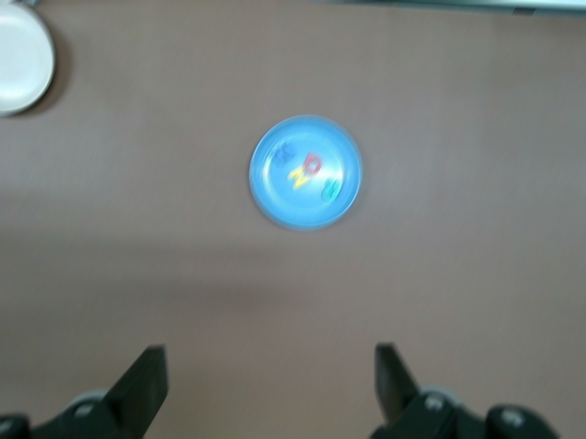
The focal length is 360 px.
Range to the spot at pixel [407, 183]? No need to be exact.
0.66 meters

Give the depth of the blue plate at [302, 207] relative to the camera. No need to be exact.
0.66 meters

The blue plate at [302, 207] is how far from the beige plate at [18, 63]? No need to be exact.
0.59 meters

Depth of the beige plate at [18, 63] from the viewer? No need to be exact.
0.65 meters

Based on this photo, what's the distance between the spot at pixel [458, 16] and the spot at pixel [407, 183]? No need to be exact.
0.32 meters

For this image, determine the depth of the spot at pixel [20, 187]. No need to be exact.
0.67 meters

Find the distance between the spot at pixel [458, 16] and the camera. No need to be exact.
0.64 meters

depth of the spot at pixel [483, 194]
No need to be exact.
0.65 meters

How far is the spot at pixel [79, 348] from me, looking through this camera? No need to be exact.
0.68 meters

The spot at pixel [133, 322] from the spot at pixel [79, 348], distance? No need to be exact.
0.12 meters

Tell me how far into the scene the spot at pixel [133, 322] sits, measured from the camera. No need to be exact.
0.67 meters

